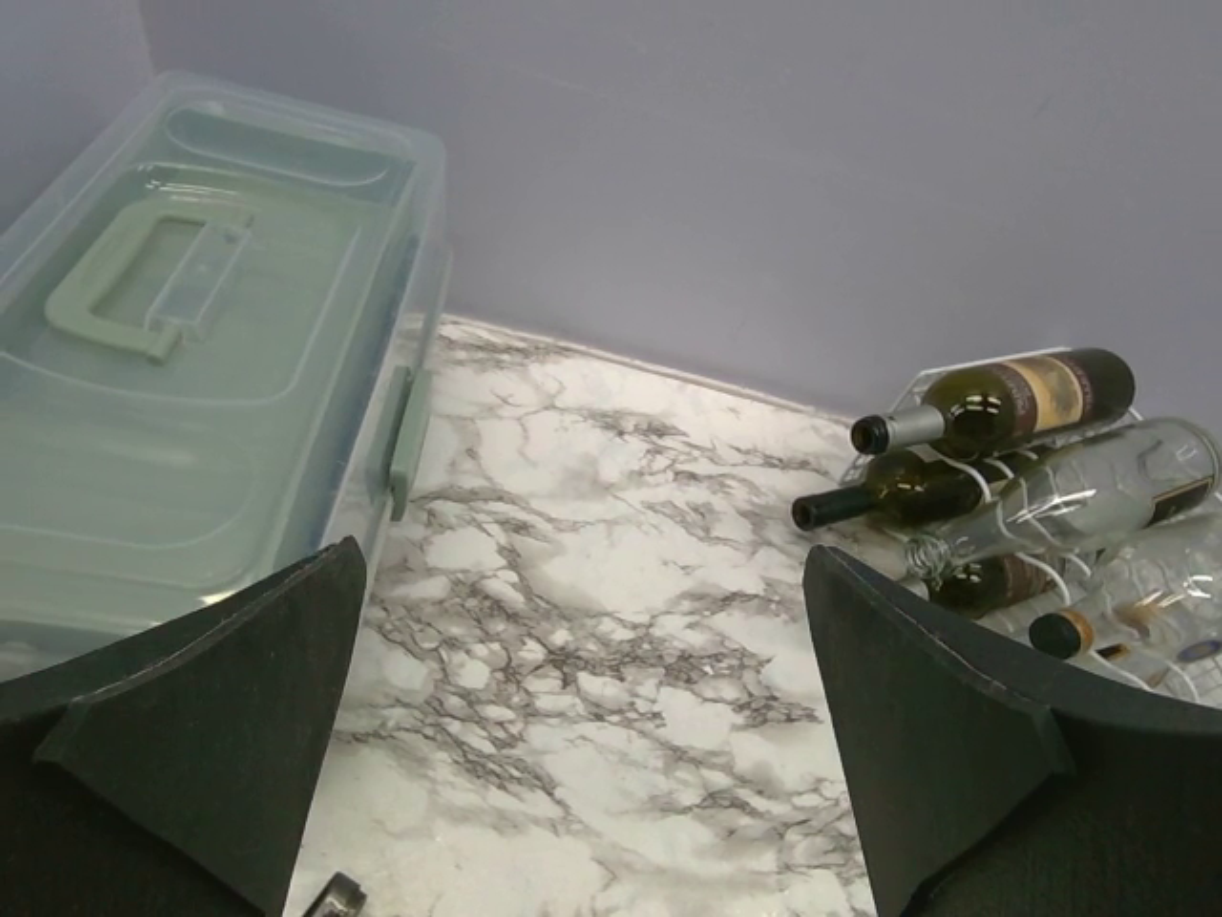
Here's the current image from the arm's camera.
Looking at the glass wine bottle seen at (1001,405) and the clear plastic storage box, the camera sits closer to the clear plastic storage box.
